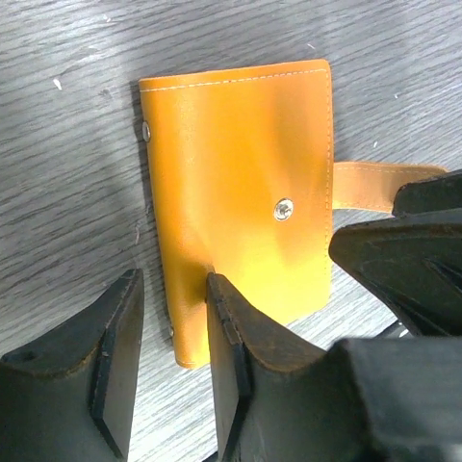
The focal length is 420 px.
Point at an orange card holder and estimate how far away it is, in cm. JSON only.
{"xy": [252, 187], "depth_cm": 14.8}
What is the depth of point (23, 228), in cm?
13.0
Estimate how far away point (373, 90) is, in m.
0.184
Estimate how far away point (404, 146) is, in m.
0.203
